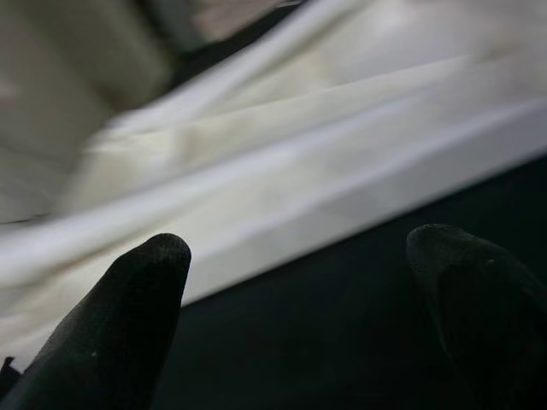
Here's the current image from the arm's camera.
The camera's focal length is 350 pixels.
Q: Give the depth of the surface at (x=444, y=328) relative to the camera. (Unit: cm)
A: 8.1
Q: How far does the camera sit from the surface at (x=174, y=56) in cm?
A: 91.8
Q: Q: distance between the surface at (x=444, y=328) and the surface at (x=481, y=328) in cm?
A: 1.3
